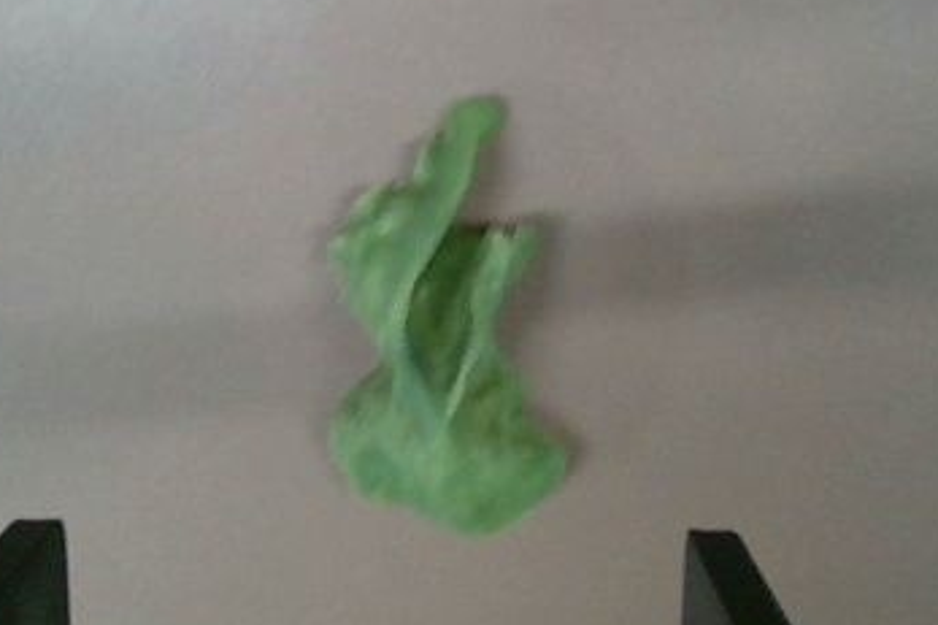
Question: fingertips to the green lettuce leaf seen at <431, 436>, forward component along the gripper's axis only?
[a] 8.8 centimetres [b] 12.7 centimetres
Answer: b

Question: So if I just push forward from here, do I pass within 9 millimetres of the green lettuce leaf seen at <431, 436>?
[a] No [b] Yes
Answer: a

